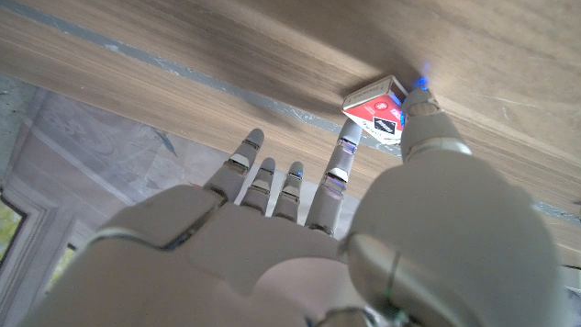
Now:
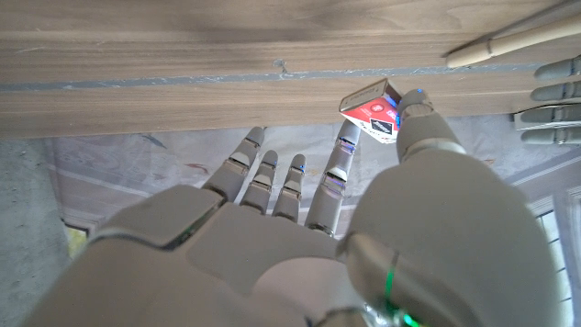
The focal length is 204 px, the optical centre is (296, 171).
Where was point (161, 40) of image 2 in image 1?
[288, 47]
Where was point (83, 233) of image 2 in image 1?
[18, 218]
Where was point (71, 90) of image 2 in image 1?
[112, 52]
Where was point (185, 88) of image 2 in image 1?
[254, 110]
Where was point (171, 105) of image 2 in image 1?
[218, 118]
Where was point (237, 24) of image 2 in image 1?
[409, 72]
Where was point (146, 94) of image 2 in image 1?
[202, 96]
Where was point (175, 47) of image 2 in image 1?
[297, 63]
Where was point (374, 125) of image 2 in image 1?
moved
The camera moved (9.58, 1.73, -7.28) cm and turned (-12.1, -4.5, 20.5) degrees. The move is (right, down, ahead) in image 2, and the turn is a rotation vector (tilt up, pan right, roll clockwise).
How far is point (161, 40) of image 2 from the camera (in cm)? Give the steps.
Match in image 1: (288, 47)
Lens distortion: small, but non-square pixels can throw off triangulation
Estimated depth ≈ 18.2 cm
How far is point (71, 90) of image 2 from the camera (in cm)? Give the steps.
Match in image 1: (112, 52)
Lens distortion: small, but non-square pixels can throw off triangulation
Estimated depth ≈ 25.8 cm
